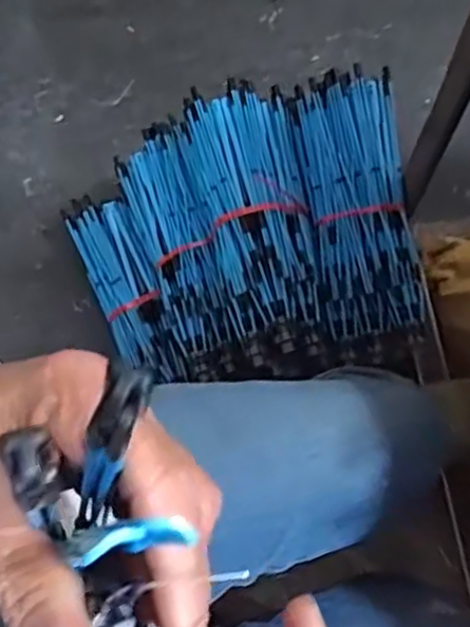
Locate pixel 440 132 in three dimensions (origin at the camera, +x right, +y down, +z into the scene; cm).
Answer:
(19.3, -17.0, 66.0)

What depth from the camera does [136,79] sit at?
1109 millimetres

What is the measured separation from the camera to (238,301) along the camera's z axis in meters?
0.756

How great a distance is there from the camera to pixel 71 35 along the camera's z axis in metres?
1.111

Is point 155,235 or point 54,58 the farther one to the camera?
point 54,58

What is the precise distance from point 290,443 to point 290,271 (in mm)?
342

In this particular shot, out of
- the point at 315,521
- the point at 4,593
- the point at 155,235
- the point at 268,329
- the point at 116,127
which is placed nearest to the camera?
the point at 4,593

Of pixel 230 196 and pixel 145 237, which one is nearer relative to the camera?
pixel 230 196

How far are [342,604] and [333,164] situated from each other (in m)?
0.473

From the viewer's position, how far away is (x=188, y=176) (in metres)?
0.840

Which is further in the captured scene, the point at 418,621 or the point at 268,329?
the point at 268,329

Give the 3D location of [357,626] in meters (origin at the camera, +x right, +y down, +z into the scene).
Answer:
(0.075, 0.192, 0.436)

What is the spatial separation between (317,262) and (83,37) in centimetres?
61.1

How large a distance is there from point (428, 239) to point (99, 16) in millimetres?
644

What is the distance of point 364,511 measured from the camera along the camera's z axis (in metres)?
0.445

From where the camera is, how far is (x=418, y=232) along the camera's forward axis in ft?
2.966

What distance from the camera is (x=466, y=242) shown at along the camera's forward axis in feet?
2.854

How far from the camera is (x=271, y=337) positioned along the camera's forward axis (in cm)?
73.6

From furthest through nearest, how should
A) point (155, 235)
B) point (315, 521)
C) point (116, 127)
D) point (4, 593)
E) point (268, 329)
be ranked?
point (116, 127)
point (155, 235)
point (268, 329)
point (315, 521)
point (4, 593)

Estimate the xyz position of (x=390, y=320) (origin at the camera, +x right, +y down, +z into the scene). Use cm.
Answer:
(16.5, 0.8, 75.2)

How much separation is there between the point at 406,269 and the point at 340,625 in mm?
414

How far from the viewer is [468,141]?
1082 mm

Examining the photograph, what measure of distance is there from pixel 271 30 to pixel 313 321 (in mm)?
600
